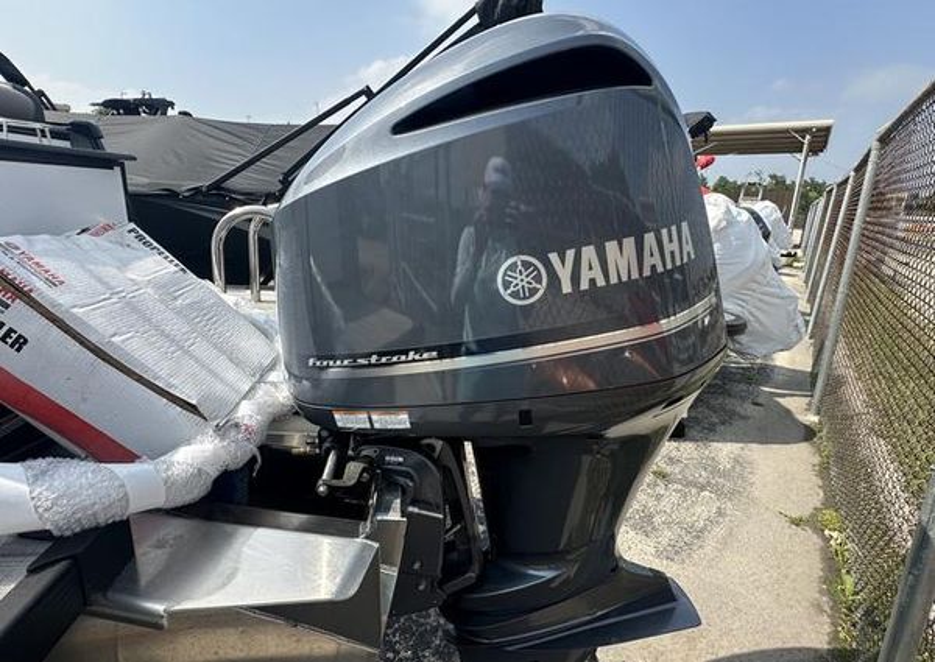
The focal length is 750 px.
Longest visible extent of the metal post @ x=846, y=281? A rough figure will do.
Answer: ~1.7 m
